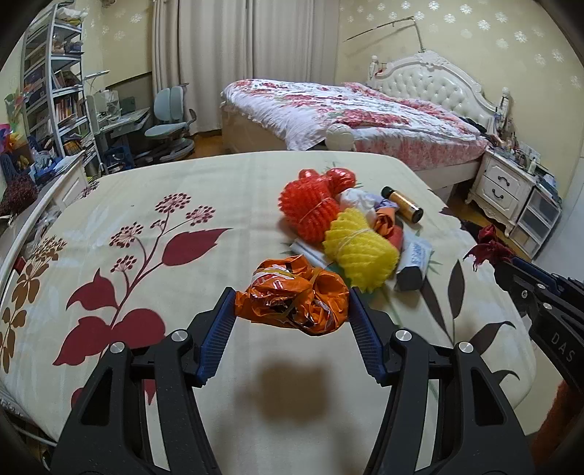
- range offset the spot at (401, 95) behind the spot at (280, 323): 1.98 m
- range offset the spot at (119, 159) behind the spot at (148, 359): 1.34 m
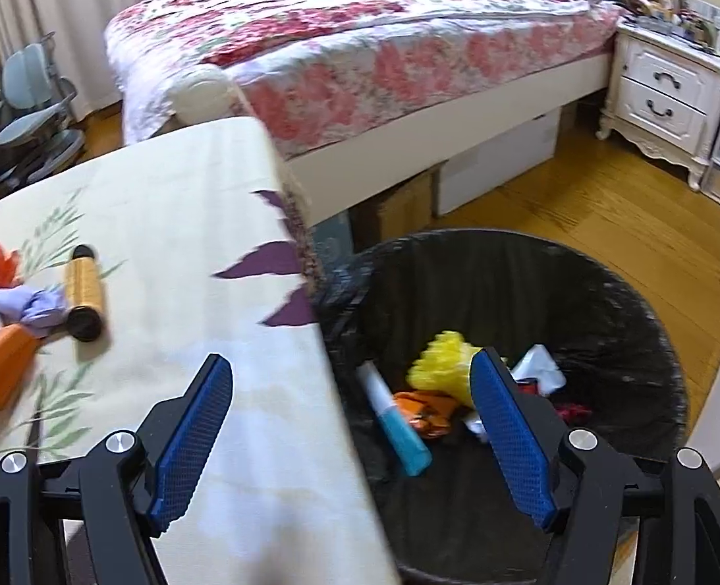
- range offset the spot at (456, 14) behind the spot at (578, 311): 0.45 m
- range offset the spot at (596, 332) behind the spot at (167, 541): 0.17 m
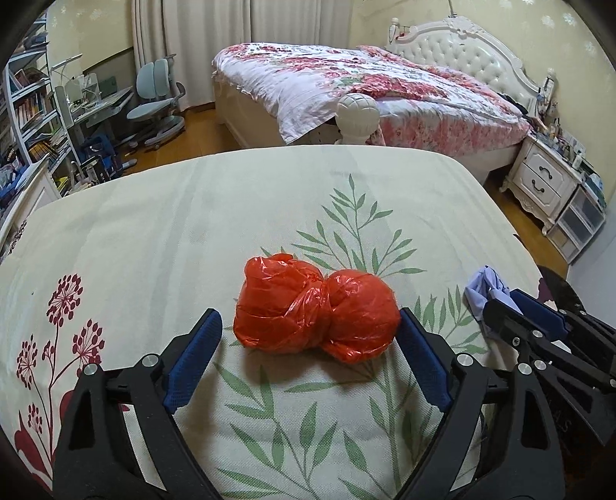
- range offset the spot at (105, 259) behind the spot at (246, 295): 0.05 m
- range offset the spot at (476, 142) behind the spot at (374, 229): 0.57 m
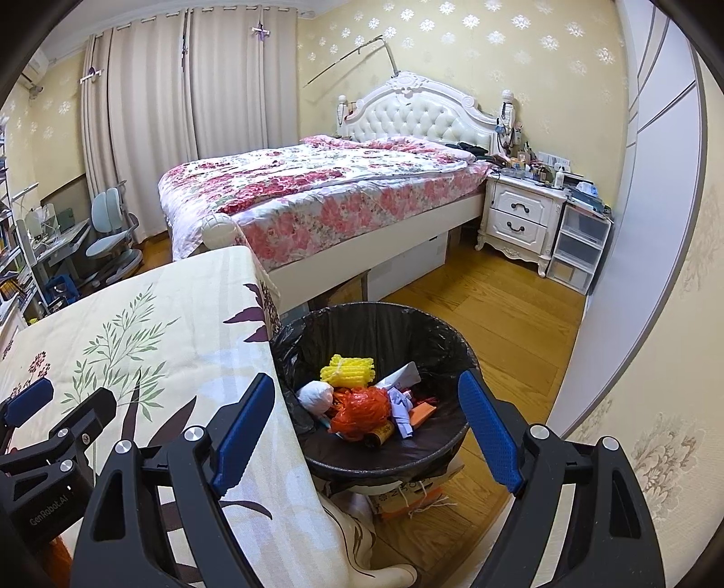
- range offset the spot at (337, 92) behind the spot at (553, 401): 1.65 m
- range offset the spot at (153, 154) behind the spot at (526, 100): 0.45 m
